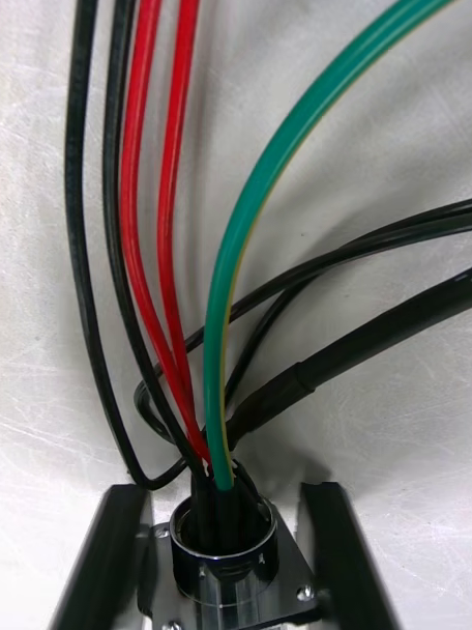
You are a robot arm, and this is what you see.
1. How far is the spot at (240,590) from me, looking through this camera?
8.3 cm
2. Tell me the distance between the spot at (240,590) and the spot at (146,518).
2.5 cm
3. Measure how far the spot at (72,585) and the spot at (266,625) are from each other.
3.8 cm
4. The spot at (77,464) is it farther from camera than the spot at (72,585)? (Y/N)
Y
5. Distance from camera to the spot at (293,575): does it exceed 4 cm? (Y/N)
Y
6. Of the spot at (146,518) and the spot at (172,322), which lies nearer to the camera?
the spot at (172,322)
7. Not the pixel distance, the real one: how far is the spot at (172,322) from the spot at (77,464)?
5.1 cm
